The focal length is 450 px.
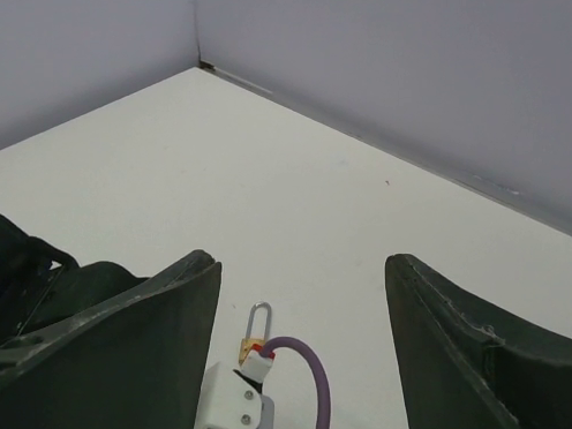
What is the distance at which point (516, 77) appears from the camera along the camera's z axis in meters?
0.596

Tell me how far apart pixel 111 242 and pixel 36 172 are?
209mm

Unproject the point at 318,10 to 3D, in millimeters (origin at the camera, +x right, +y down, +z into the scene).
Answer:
(55, -340, 742)

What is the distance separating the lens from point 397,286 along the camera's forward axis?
12.9 cm

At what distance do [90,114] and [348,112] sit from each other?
468 mm

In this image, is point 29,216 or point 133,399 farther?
point 29,216

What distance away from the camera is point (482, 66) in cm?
61.6

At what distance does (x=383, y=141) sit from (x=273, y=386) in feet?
1.571

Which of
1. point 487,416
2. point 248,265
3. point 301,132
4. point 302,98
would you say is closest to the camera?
point 487,416

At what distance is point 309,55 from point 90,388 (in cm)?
80.6

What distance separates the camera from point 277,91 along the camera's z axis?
2.945ft

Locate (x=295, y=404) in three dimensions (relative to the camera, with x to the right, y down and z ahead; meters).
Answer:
(0.010, 0.188, 0.451)

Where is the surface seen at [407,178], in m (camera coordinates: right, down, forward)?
(0.194, -0.058, 0.711)

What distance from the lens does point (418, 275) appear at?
0.114 metres

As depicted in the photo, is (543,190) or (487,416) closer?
(487,416)

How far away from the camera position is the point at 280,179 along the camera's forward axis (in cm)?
70.4

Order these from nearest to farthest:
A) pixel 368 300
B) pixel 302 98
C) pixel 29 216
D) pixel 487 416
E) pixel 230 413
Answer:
pixel 487 416, pixel 230 413, pixel 368 300, pixel 29 216, pixel 302 98

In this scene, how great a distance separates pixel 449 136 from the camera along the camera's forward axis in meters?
0.709

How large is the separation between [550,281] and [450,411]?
1.887 ft

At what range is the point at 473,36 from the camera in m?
0.602

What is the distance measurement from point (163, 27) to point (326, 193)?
0.512m

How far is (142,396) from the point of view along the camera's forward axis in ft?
0.280

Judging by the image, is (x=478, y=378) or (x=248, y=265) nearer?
(x=478, y=378)
